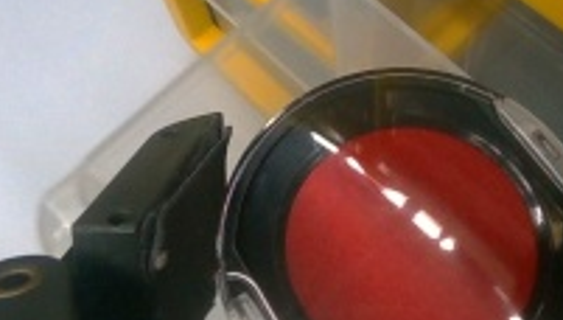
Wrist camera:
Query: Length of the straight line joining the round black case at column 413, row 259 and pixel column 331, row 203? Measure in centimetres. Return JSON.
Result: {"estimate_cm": 1.4}
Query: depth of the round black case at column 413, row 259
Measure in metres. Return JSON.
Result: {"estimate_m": 0.080}
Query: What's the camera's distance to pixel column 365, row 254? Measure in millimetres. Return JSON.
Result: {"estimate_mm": 81}
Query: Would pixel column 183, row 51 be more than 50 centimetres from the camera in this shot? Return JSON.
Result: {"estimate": false}
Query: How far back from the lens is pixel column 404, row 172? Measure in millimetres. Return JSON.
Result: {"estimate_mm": 85}
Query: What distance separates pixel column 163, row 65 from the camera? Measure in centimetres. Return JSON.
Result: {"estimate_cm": 35.5}
